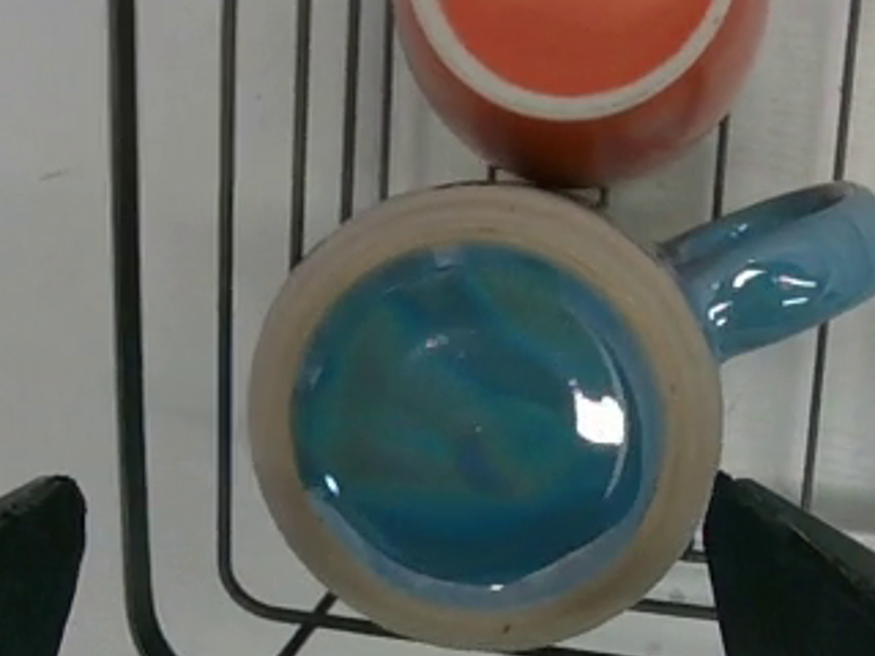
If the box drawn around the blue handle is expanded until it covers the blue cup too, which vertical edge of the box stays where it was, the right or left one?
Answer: Right.
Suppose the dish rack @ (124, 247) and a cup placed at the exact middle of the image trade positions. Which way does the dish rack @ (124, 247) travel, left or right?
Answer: Right.
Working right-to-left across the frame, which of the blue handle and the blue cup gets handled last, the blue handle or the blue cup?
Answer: The blue cup.
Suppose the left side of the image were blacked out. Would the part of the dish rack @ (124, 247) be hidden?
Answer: Yes.
